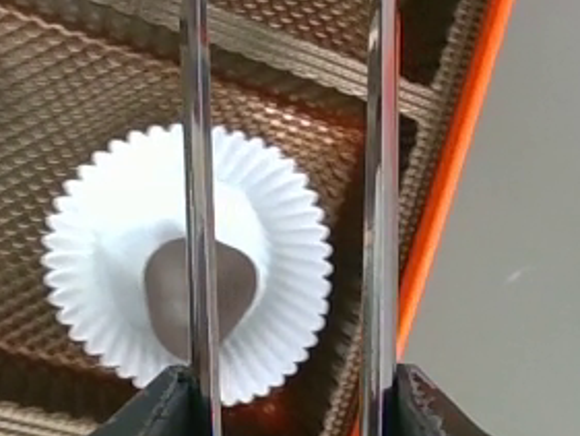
Question: Camera distance of point (x=345, y=195)? Answer in inches.
Answer: 8.9 inches

Question: the depth at point (x=234, y=151)? Answer in inches.
Answer: 8.3 inches

Question: What depth does the camera see point (x=11, y=251) at? Answer in inches.
Answer: 8.3 inches

Question: what is distance of point (x=320, y=174) to the camera
Answer in inches.
Answer: 8.9 inches

Question: Estimate how far from the lens point (x=118, y=195) is. Answer in inches.
Answer: 8.0 inches

